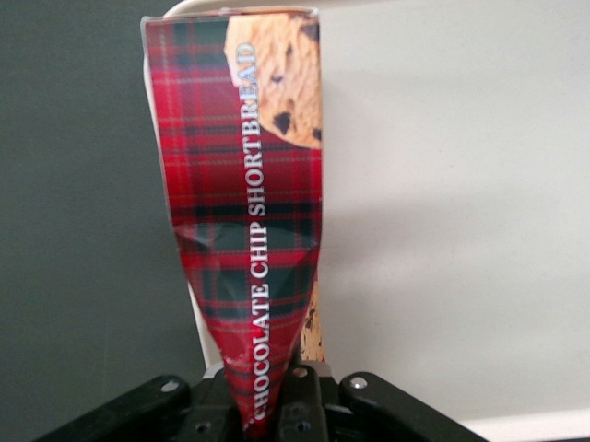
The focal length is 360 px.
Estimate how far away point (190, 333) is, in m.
0.222
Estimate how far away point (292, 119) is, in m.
0.083
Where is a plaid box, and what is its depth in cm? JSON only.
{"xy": [244, 203], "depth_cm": 8.7}
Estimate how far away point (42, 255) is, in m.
0.211
